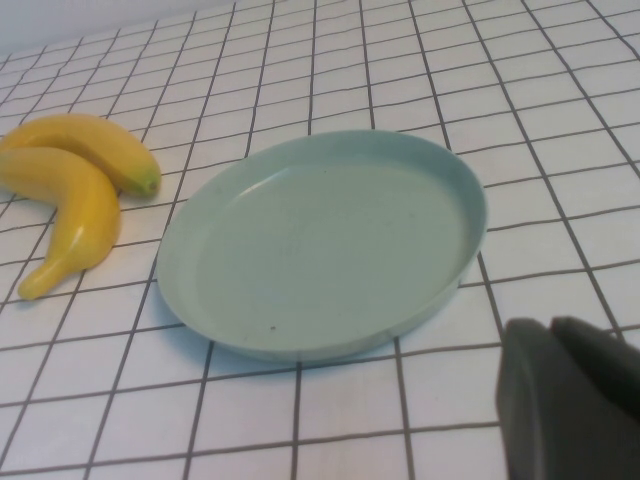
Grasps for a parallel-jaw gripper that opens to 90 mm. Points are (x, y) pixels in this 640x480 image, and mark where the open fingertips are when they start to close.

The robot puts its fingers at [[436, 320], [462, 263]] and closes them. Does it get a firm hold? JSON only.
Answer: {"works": false, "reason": "too_narrow"}

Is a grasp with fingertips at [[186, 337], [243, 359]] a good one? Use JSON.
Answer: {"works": false, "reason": "too_narrow"}

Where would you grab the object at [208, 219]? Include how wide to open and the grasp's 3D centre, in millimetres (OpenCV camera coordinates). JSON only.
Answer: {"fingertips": [[429, 271], [479, 292]], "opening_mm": 28, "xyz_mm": [70, 17, 299]}

